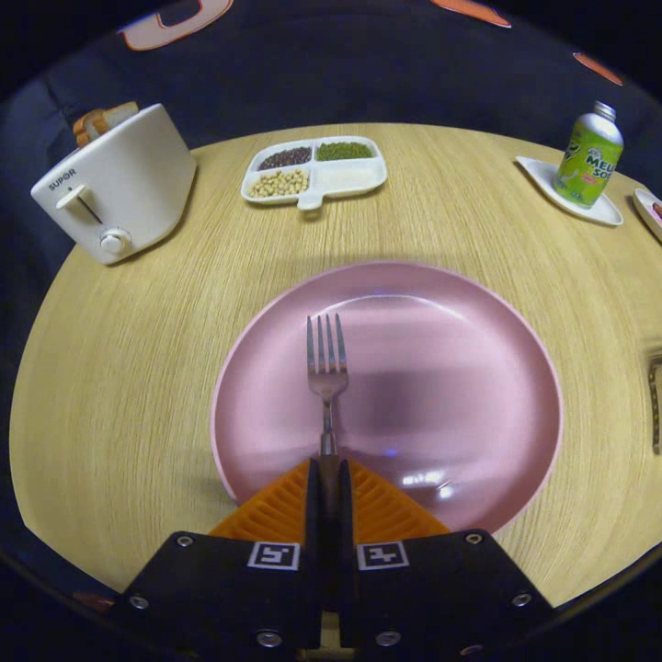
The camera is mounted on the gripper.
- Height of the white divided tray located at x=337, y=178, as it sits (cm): 2.2
